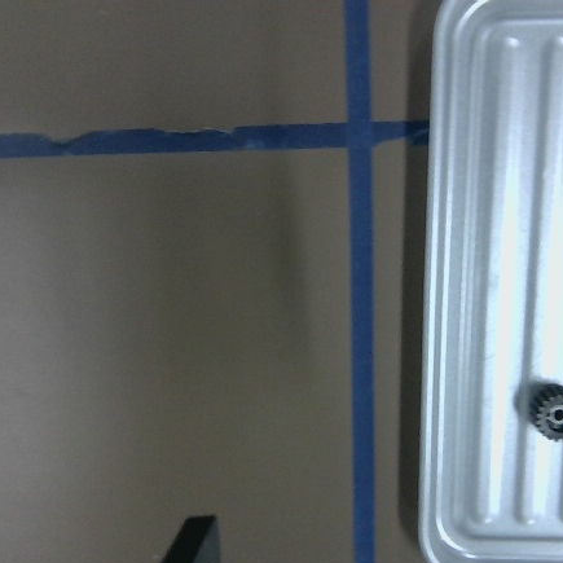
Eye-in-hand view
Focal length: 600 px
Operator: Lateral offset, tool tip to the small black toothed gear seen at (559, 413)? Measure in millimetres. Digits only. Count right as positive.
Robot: +75
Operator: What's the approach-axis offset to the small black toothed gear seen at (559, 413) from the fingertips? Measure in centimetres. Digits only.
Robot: 9.5
